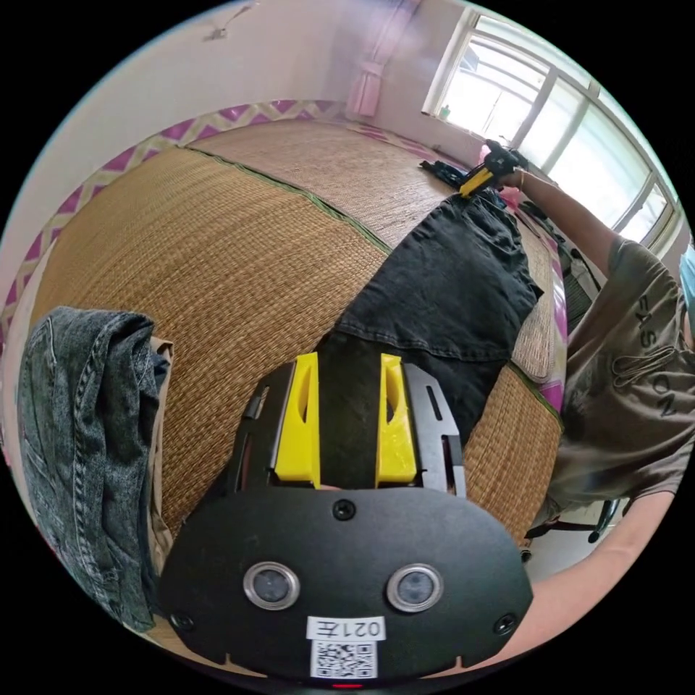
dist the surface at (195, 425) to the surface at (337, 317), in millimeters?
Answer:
232
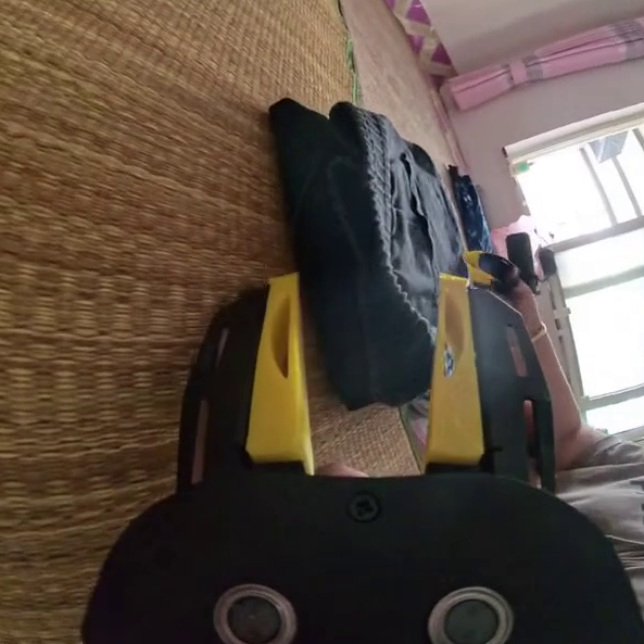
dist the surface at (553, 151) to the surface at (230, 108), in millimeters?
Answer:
2571
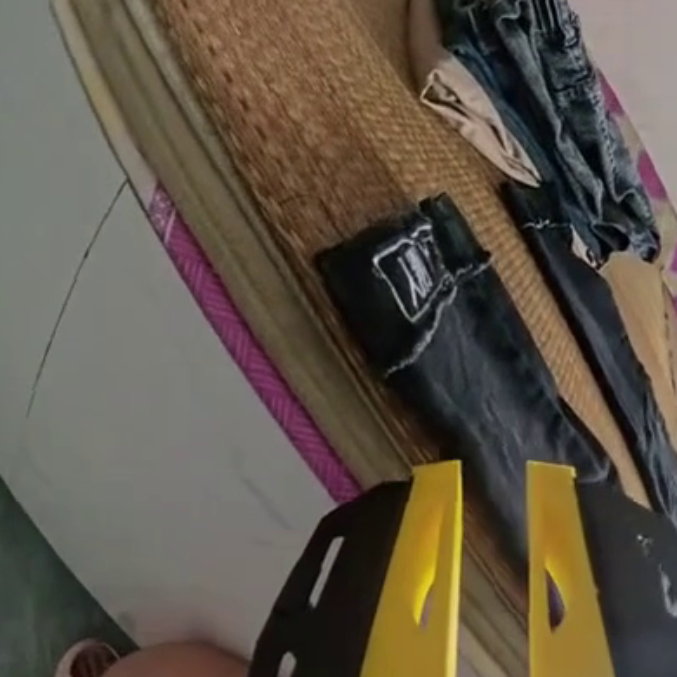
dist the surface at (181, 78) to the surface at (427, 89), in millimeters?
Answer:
324
